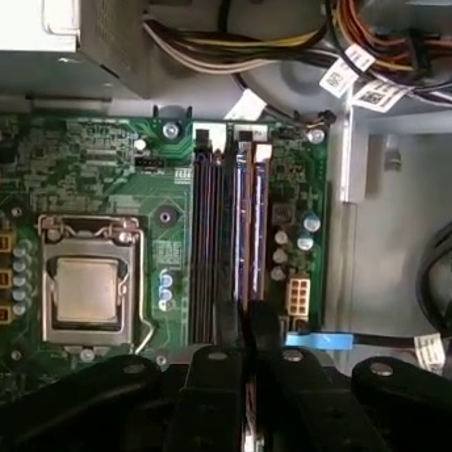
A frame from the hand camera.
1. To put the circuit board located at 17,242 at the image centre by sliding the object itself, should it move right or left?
Right
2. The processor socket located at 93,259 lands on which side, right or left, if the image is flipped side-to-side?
Right
